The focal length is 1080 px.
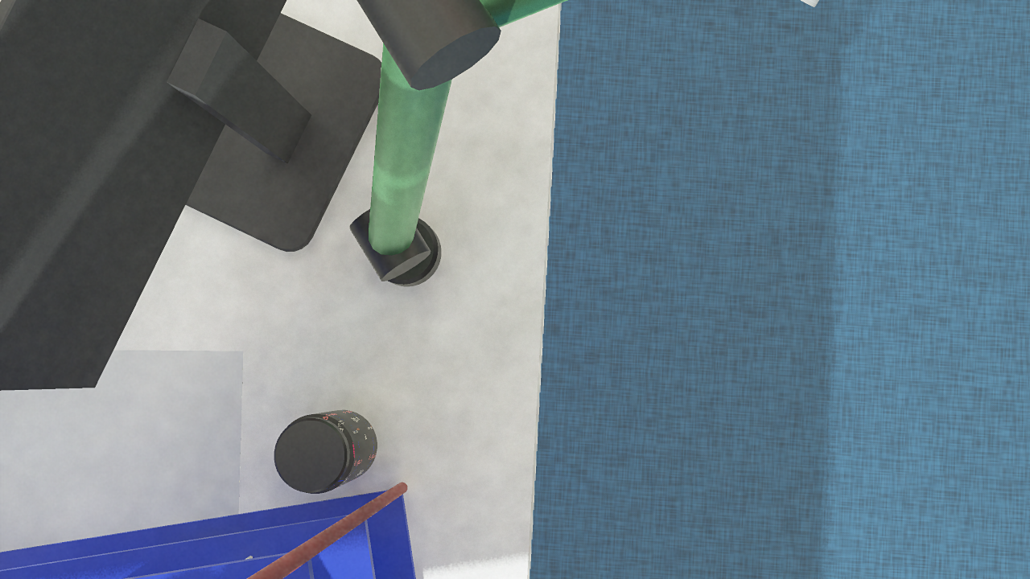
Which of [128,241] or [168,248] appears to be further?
[168,248]

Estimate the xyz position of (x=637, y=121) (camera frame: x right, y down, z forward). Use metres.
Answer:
(0.206, -0.282, 1.819)

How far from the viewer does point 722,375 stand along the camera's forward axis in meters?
1.78

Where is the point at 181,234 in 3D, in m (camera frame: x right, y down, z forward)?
(-0.341, -0.056, 1.108)

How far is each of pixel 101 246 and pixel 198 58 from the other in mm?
168

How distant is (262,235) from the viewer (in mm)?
1093

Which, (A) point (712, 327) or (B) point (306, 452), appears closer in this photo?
(B) point (306, 452)

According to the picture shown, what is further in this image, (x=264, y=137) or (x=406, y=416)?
(x=406, y=416)

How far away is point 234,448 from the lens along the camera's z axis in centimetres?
108.8

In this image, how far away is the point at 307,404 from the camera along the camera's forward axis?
108.7 cm

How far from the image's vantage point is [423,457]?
3.533 feet

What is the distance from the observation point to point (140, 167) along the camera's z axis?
85.7 centimetres

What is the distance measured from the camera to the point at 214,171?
110.1cm

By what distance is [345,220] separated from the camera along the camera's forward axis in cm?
110.0

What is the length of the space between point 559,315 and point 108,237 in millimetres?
1027

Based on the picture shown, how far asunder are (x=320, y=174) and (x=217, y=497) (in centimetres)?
34.0

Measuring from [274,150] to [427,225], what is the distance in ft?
0.54
